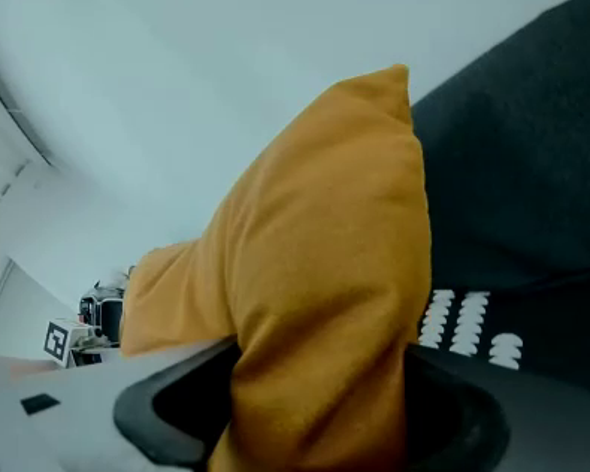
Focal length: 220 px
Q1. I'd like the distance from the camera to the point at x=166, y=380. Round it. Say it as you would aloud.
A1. Six centimetres.

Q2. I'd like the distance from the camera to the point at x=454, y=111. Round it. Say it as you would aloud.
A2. Nineteen centimetres.

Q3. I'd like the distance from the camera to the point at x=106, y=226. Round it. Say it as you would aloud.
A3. One hundred eighty-one centimetres.

